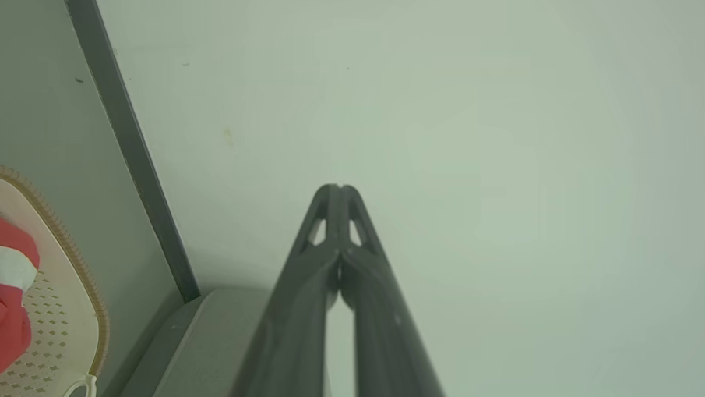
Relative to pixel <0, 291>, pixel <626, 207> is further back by 310 millimeters.
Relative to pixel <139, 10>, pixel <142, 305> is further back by 196 millimeters.
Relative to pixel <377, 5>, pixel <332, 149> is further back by 121 millimeters.
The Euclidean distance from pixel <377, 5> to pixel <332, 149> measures 232 millimeters.
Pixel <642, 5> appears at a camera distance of 471 millimeters.
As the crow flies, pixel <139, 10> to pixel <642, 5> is 695 millimeters.
